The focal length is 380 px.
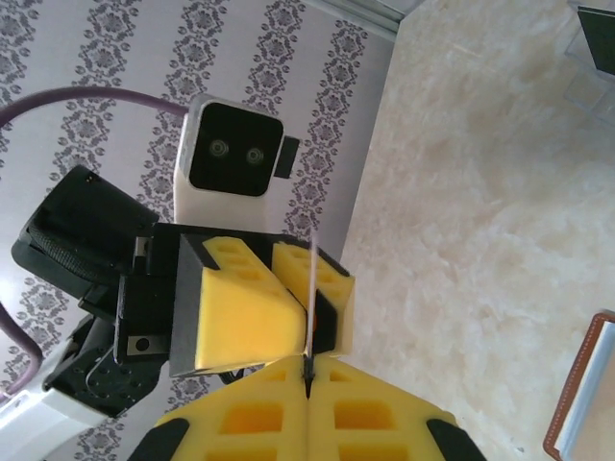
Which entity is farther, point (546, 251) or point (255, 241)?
point (546, 251)

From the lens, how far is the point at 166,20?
0.637 meters

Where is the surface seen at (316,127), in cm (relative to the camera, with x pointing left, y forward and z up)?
(-1.7, 73.2, 20.8)

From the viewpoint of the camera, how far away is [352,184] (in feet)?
2.495

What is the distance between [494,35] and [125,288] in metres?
0.463

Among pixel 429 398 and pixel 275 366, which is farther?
pixel 429 398

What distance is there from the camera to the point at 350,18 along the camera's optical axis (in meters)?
0.721

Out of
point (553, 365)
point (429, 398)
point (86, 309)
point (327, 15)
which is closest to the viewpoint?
point (86, 309)

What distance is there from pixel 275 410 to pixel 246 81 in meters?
0.699

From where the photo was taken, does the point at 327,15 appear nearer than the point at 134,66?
No

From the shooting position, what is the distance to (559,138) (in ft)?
1.028

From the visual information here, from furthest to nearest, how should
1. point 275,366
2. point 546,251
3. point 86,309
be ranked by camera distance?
1. point 546,251
2. point 86,309
3. point 275,366

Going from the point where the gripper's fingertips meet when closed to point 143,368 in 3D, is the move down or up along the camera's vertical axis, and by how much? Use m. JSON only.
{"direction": "down", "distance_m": 0.056}

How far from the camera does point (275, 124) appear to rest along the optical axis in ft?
0.611

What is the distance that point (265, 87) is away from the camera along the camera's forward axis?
2.288 feet

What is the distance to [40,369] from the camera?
0.927 feet

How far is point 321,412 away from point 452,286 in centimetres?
36.4

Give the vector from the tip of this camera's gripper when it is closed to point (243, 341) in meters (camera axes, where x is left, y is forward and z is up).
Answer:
(0.021, 0.028, 0.001)

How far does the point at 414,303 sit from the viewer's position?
1.483 feet

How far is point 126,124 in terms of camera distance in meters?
0.635

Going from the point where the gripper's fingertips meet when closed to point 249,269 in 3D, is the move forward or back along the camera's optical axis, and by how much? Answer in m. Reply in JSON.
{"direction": "forward", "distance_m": 0.045}

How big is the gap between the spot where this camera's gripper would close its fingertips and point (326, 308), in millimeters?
39

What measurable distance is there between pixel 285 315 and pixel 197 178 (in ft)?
0.303

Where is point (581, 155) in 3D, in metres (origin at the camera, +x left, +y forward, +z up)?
(-0.214, 0.291, 0.062)

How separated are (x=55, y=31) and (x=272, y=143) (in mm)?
621

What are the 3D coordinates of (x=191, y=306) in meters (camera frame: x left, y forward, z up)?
(0.041, 0.134, -0.026)
